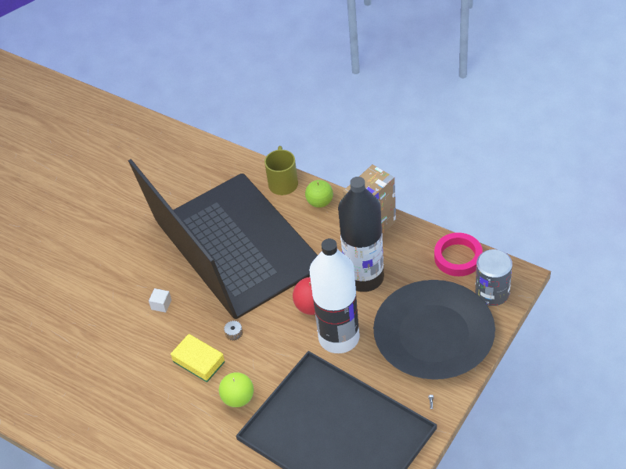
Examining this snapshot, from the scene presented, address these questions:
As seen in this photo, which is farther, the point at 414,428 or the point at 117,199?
the point at 117,199

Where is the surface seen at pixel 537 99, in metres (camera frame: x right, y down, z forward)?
(0.772, -0.463, 3.922)

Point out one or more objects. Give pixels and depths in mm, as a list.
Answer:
- gear (233, 331): 2442 mm
- laptop (234, 241): 2610 mm

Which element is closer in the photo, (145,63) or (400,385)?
(400,385)

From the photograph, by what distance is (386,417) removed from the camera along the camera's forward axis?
7.538 feet

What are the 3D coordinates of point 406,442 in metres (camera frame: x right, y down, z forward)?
(0.185, 0.412, 2.258)

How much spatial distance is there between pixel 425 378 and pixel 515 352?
1.01 meters

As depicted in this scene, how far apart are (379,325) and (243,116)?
1.72 metres

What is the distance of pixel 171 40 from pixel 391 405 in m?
2.34

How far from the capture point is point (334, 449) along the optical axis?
2.26m

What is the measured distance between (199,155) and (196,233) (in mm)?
260

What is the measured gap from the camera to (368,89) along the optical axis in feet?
13.19

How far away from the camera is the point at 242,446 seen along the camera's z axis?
7.496 feet

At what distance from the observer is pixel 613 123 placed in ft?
12.54

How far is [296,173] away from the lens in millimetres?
2691

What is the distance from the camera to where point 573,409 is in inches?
123.80

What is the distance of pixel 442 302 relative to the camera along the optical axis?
2464 millimetres

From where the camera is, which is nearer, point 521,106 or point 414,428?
point 414,428
